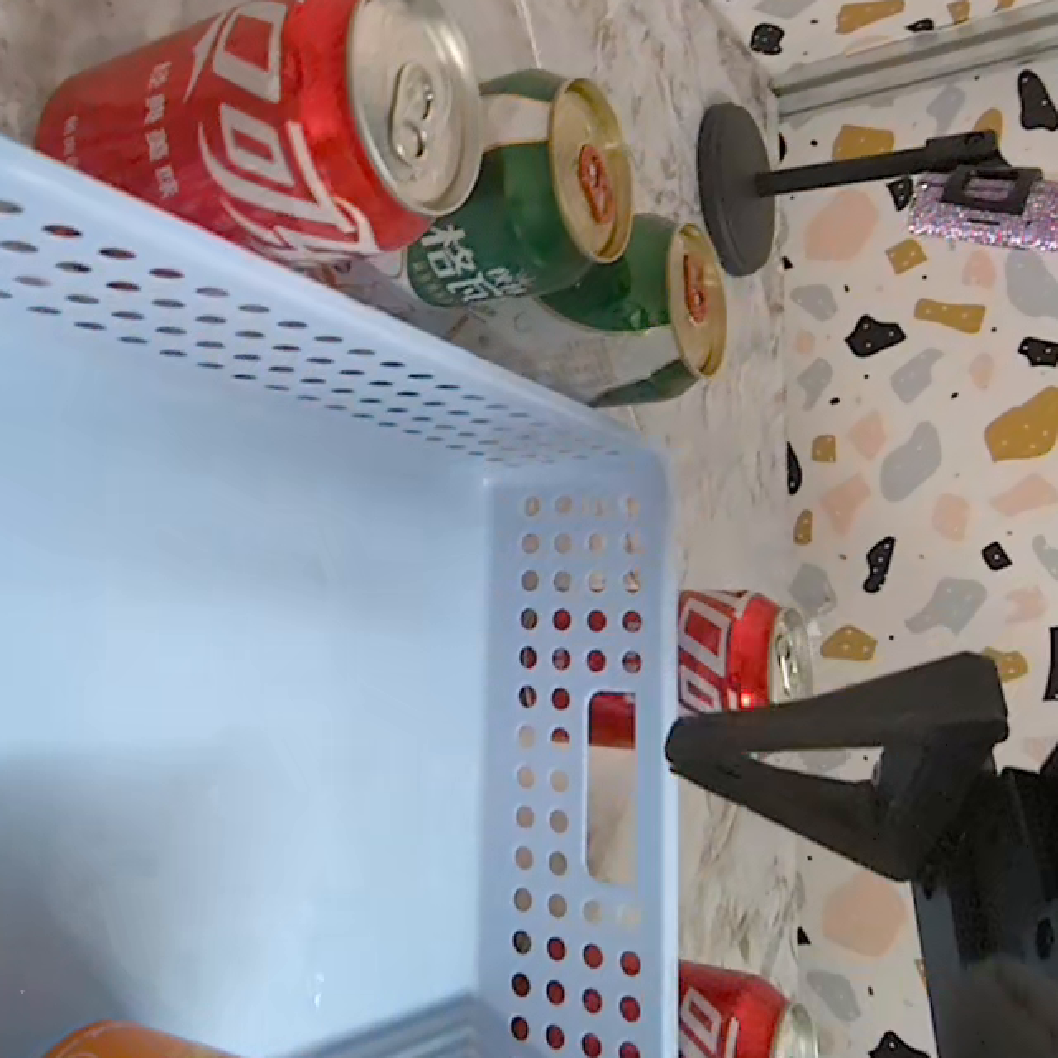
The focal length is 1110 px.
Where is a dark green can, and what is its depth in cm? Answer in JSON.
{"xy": [539, 220], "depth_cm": 32.1}
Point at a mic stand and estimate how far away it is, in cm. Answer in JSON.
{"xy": [738, 172], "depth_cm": 74.0}
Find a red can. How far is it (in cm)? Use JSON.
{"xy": [285, 124], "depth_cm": 24.8}
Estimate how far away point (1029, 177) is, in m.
0.641
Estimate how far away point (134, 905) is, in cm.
31.5
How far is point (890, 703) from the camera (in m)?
0.265
